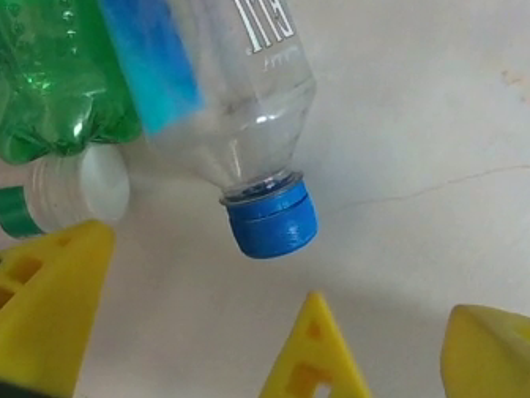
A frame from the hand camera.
**Would pushing the blue-labelled bottle near column 201, row 24 to the right, as seen from the camera, move it toward the green-tinted plastic bottle near column 54, row 86?**
no

**Putting the blue-labelled bottle near column 201, row 24 into the spot the green-tinted plastic bottle near column 54, row 86 currently occupies means moving it which way in the image, right or left?**
left

**If you read the image row by row starting at the bottom edge, which of the blue-labelled bottle near column 201, row 24 or the green-tinted plastic bottle near column 54, row 86 comes up first?**
the green-tinted plastic bottle

